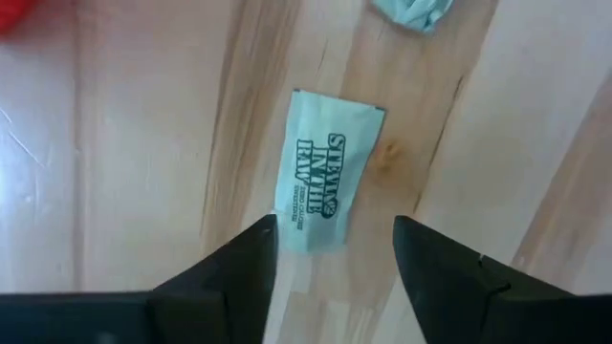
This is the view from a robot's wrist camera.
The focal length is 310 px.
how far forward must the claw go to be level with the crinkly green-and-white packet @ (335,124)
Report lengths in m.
The forward offset of the crinkly green-and-white packet @ (335,124) from the gripper's fingertips along the approach axis is 0.018 m.
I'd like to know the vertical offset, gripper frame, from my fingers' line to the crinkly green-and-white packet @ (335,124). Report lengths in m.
To bring the jaws onto the crinkly green-and-white packet @ (335,124) vertically in the wrist view, the gripper should travel 0.034 m up.
